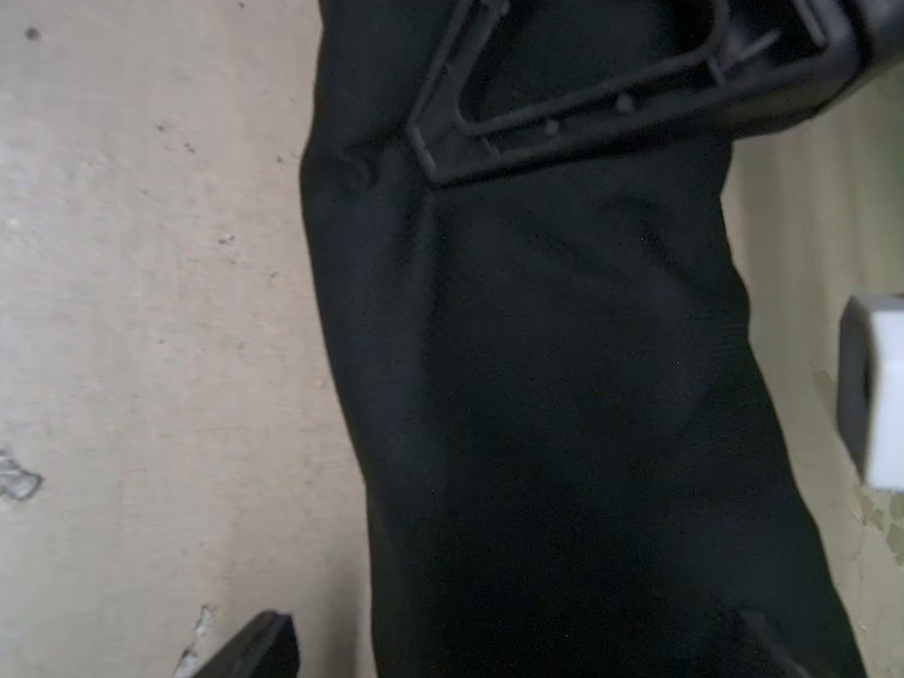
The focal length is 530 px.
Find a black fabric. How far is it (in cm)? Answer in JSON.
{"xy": [587, 510], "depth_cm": 10.7}
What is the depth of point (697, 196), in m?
0.110
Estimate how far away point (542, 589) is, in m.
0.108
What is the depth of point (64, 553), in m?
0.109
